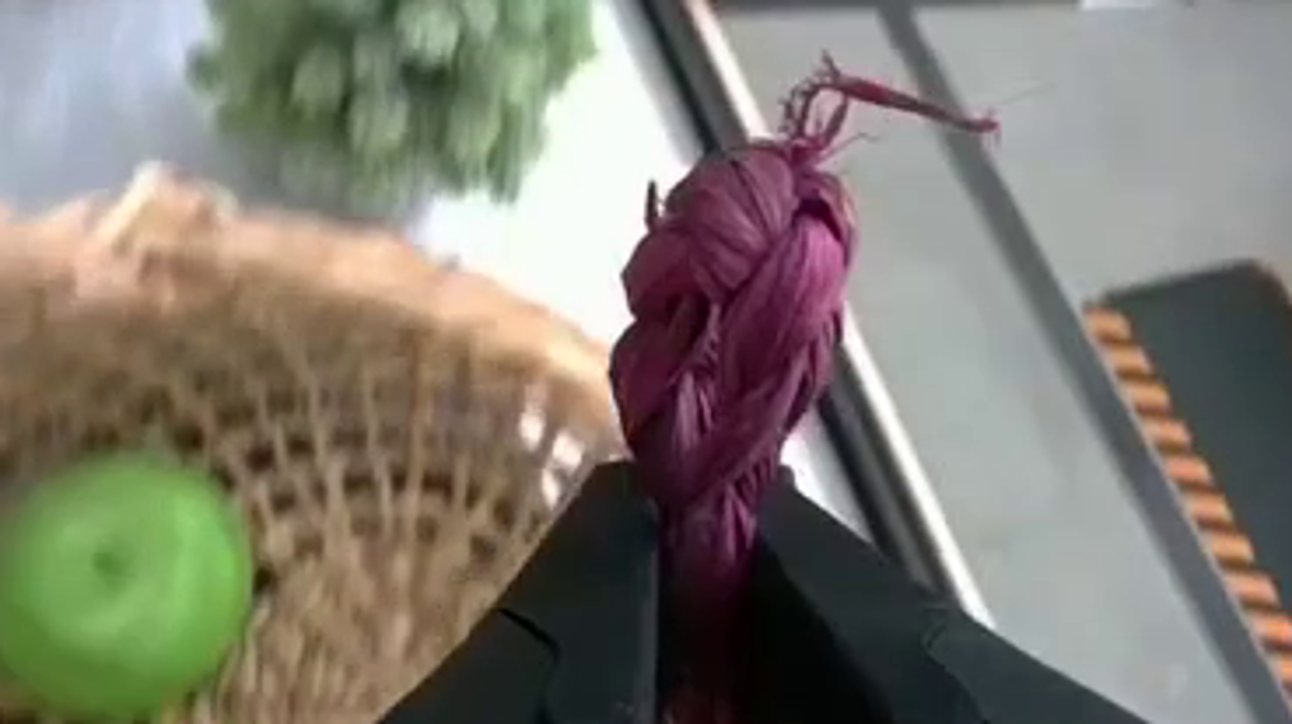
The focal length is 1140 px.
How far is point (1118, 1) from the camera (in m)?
2.443
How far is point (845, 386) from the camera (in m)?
0.539
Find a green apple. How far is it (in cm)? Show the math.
Position in the image: (113, 557)
Edge pixels: (56, 472), (170, 701)
Size in the image = sqrt((170 - 56)^2 + (701 - 472)^2) = 256 px
Physical size ≈ 7.4 cm
Distance from the camera = focal length * physical size / size in the image = 1140 * 7.4 / 256 = 33.0 cm
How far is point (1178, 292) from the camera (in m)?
2.035
